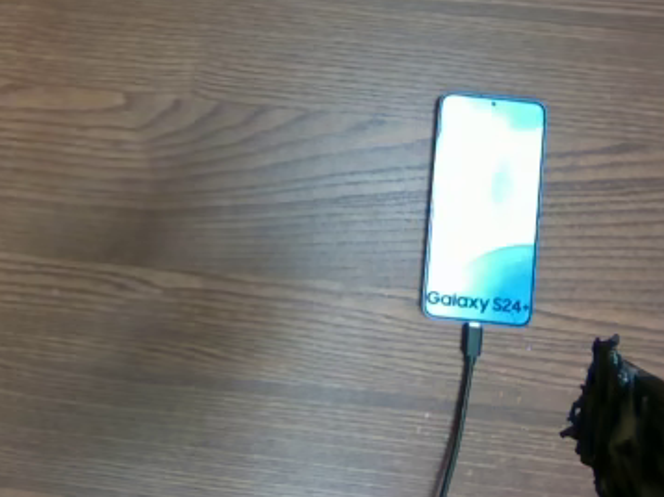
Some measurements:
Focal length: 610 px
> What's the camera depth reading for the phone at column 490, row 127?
42.2 cm
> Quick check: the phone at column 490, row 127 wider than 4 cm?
Yep
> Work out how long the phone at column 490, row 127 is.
15.6 cm
